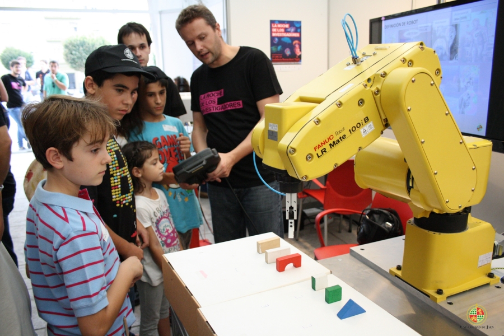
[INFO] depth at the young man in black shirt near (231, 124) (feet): 8
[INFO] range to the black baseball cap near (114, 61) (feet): 6
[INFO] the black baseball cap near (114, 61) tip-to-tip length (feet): 1
